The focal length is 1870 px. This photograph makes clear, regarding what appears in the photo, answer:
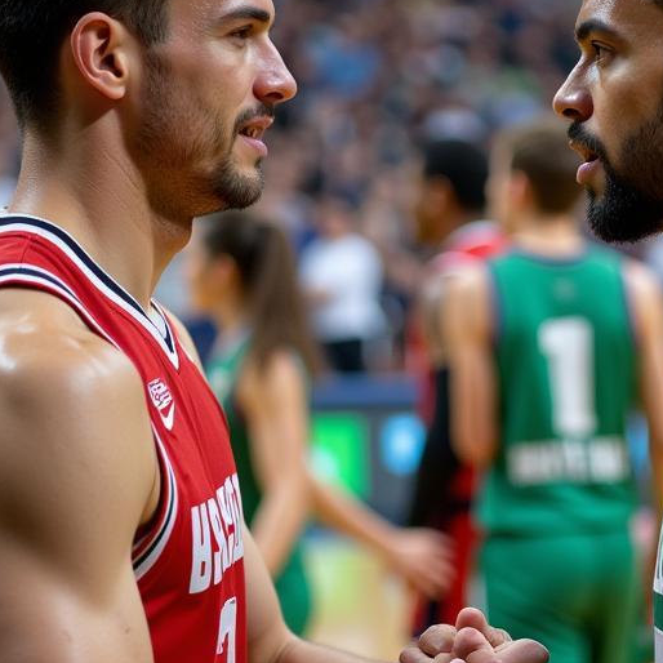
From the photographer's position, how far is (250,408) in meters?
5.20

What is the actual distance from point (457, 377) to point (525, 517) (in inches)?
16.8

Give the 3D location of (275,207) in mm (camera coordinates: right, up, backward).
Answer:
(-405, 902, -13725)

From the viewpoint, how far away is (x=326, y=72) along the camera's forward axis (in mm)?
17237

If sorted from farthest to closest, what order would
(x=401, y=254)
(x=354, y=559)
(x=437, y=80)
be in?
(x=437, y=80) → (x=401, y=254) → (x=354, y=559)

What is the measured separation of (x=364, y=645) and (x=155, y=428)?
6.73 m

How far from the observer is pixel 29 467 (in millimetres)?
1905

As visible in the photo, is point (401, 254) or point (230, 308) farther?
point (401, 254)

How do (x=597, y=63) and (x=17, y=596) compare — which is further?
(x=597, y=63)

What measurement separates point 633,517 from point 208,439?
2.91 meters

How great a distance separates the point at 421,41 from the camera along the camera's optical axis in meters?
18.2

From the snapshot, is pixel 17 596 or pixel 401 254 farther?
pixel 401 254

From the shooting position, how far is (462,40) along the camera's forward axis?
60.6ft

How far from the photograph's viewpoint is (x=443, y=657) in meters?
2.37

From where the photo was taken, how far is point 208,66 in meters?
2.35

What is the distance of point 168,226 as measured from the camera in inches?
94.6

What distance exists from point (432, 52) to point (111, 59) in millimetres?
15960

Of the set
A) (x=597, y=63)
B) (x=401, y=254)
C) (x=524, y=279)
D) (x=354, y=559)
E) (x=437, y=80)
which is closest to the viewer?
(x=597, y=63)

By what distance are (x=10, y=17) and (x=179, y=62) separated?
0.21 m

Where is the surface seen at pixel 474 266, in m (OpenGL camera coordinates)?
(0.39, 0.18, -5.14)

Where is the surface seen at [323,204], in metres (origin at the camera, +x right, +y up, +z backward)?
(-0.06, 0.95, -14.07)

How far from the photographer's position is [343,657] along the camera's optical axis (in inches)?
108

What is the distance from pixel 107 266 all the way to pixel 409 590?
300 cm
